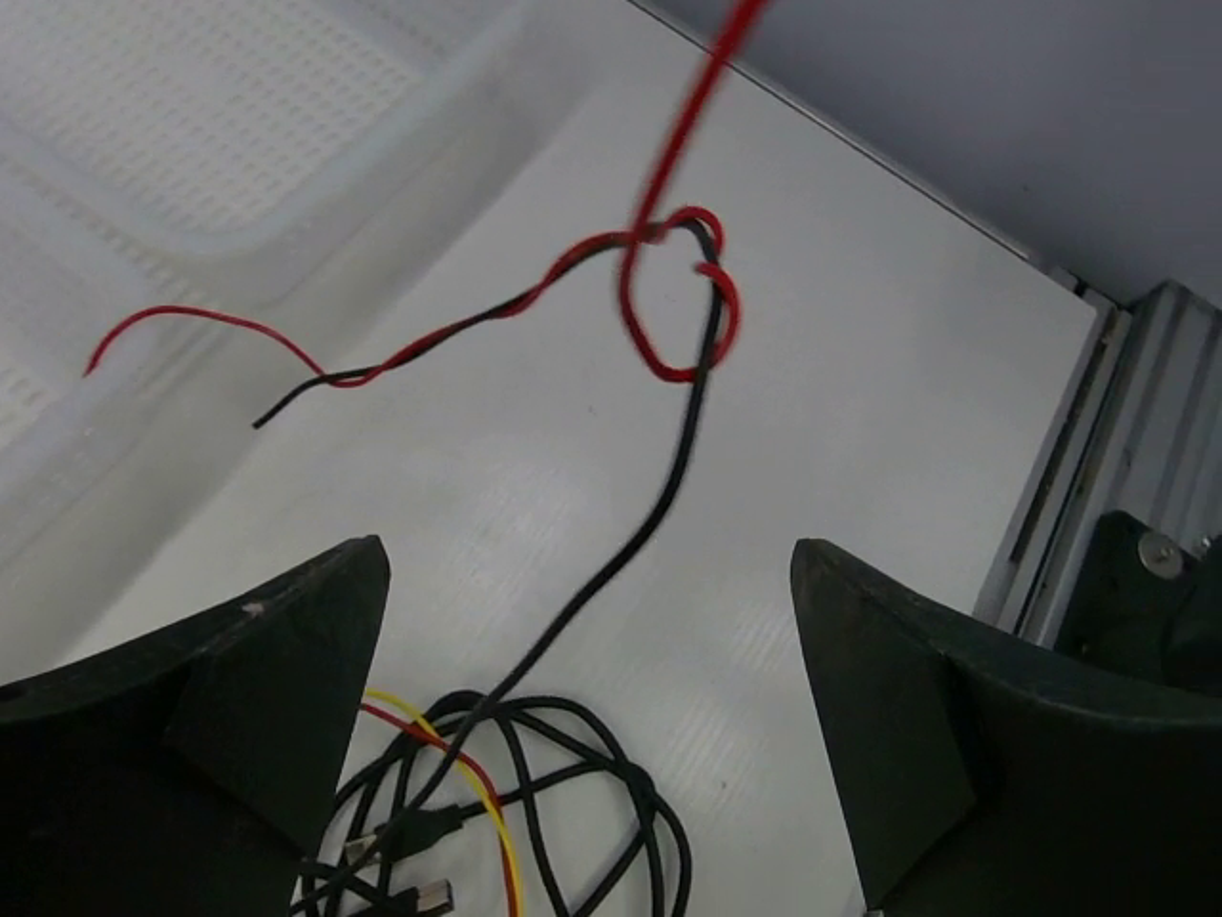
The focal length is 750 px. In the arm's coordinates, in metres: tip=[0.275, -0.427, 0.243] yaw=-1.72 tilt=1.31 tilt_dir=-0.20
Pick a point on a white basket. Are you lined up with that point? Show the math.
White basket: pixel (235, 132)
Where the gripper would land if lowered vertically: (517, 693)
Gap right in the picture ≈ -0.177 m
Gap up in the picture ≈ 0.301 m
Picture right, in the arm's axes = (cos(yaw), sin(yaw)) = (cos(-1.72), sin(-1.72)) = (-0.149, -0.989)
Picture up, in the arm's axes = (-sin(yaw), cos(yaw)) = (0.989, -0.149)
Move = gap right · picture right + gap up · picture up = -0.177 · (-0.149, -0.989) + 0.301 · (0.989, -0.149) = (0.324, 0.130) m
New position = tip + move = (0.275, -0.427) + (0.324, 0.130) = (0.599, -0.297) m
Length of the move = √(0.324² + 0.130²) = 0.349 m
Lined up (within 0.02 m)? 0.349 ≥ 0.02, so no
